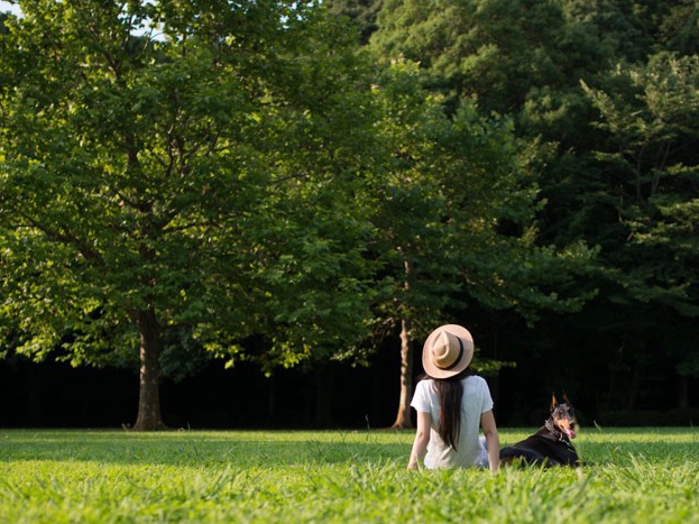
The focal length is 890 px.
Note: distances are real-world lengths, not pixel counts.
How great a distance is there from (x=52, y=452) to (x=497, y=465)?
299 inches

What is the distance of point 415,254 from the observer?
26.1 metres

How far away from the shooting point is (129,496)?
449 centimetres

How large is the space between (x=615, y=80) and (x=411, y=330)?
1281 cm

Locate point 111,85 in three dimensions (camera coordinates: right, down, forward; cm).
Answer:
(-520, -385, 1948)

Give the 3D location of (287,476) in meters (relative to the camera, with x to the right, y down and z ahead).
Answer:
(-0.45, 1.57, 6.53)

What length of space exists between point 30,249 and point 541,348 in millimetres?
21152

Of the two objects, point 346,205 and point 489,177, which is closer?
point 346,205

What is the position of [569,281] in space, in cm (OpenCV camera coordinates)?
(704, 61, 2876)

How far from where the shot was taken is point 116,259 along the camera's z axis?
62.9 feet

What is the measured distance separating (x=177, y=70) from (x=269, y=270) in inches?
181

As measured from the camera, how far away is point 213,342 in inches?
910

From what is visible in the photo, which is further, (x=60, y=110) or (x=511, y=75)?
(x=511, y=75)

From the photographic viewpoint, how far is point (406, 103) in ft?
84.4

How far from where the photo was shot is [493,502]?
4.13m

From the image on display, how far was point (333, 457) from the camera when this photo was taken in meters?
9.37

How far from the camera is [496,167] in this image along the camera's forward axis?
25.9 metres

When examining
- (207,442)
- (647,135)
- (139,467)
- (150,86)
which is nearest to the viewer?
(139,467)

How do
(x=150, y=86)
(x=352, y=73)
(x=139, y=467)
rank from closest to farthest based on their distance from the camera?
(x=139, y=467), (x=150, y=86), (x=352, y=73)

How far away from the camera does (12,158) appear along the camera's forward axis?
17.5 meters

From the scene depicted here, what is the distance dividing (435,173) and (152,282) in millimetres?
9792

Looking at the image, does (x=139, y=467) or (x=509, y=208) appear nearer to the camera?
(x=139, y=467)

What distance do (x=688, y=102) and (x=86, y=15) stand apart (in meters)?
20.7
